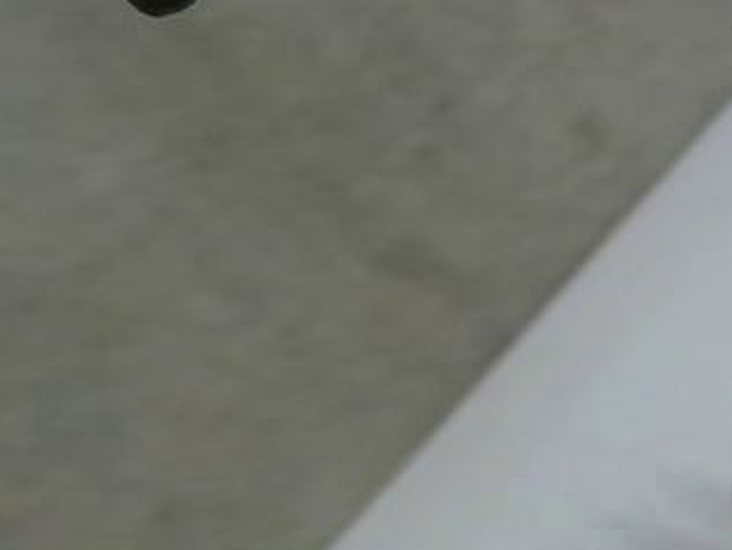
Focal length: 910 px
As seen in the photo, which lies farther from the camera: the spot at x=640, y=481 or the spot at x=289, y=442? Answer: The spot at x=289, y=442
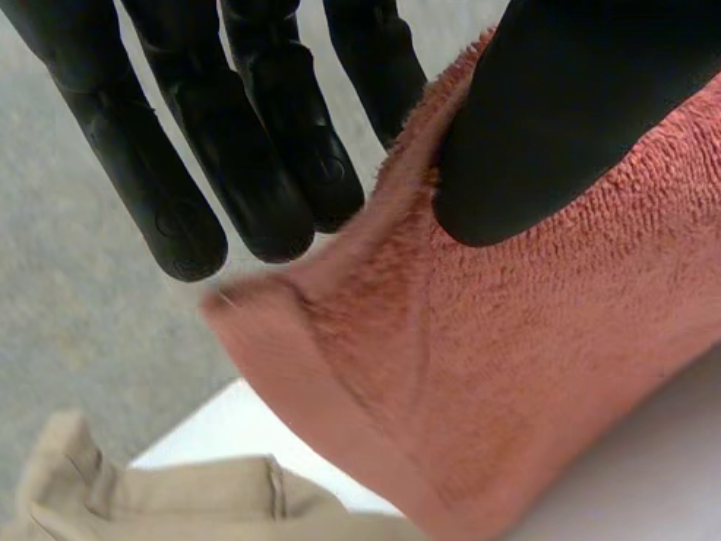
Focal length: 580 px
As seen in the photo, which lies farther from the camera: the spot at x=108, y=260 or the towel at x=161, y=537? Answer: The spot at x=108, y=260
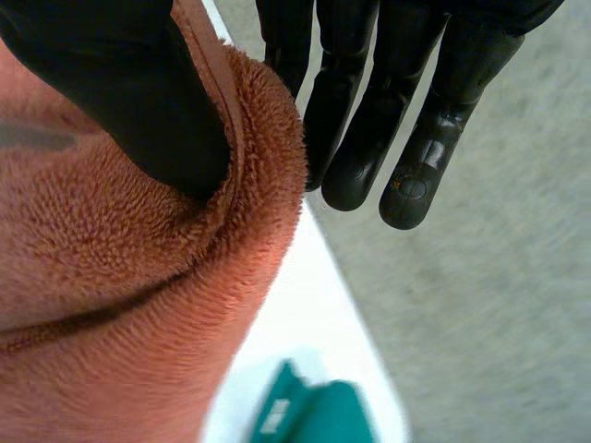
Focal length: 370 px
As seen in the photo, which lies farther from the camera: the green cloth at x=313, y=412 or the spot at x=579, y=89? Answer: The spot at x=579, y=89
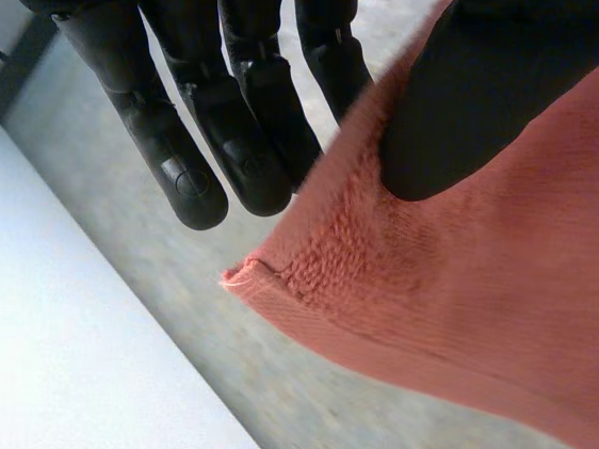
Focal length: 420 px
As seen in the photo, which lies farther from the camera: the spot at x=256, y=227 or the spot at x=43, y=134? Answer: The spot at x=43, y=134
